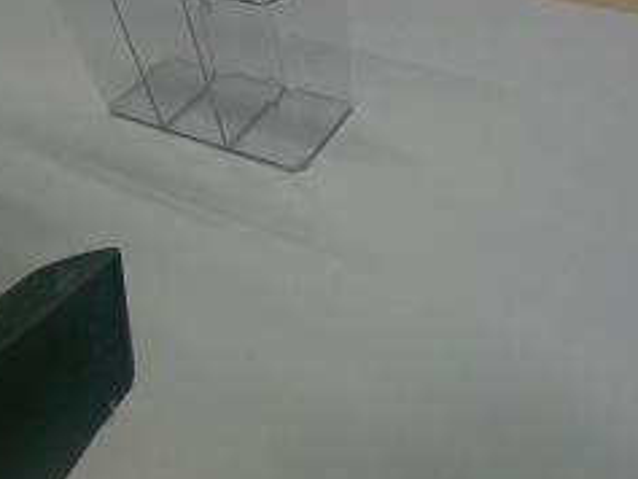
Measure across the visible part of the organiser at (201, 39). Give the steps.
Real size ≈ 13.2 cm
Endpoints: (76, 39), (345, 39)
Size in pixels = 345 − 76 = 269 px
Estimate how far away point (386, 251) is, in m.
0.244
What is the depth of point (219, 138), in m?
0.289
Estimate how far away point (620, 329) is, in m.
0.213
